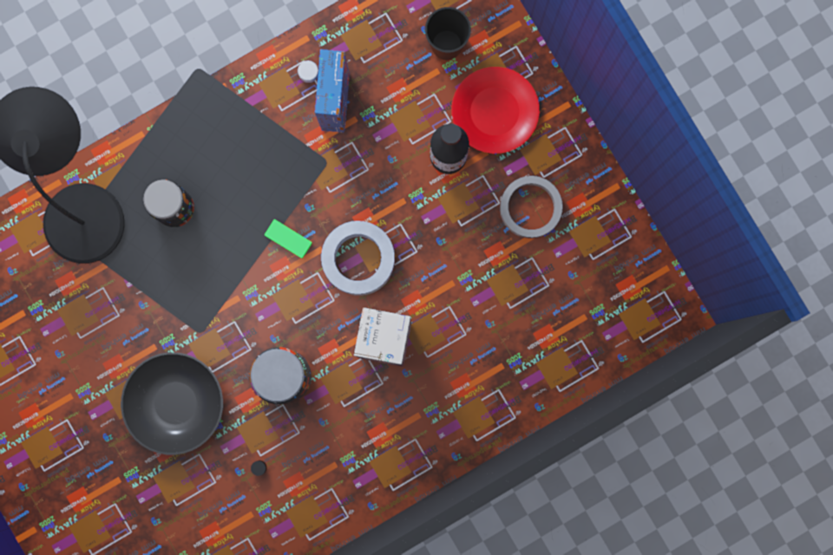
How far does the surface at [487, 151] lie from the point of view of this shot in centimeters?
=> 259 cm
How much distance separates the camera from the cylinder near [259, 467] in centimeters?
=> 255 cm
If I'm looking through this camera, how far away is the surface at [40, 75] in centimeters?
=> 333 cm
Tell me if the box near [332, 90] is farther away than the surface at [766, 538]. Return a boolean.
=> false
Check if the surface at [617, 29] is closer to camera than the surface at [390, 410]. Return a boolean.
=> true
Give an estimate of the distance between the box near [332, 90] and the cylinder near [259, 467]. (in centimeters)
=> 61 cm
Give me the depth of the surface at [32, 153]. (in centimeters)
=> 228 cm
